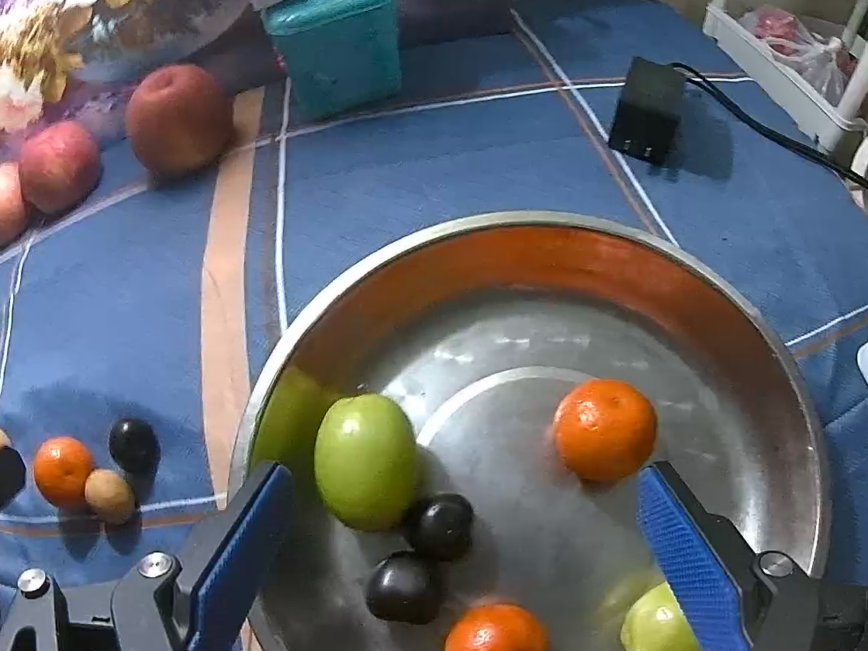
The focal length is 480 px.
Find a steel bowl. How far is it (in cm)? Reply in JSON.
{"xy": [473, 320], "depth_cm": 21.7}
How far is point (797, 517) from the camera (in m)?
0.15
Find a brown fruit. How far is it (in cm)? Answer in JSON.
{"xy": [181, 125], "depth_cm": 24.1}
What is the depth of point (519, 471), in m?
0.19
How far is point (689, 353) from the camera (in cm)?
20.1
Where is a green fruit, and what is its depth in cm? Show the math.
Pixel: (366, 440)
Edge pixels: (365, 394), (365, 530)
Size in the image = 530 - 394 = 136 px
True size ≈ 4.9 cm
Distance from the camera = focal length × true size / size in the image = 480 × 4.9 / 136 = 17.3 cm
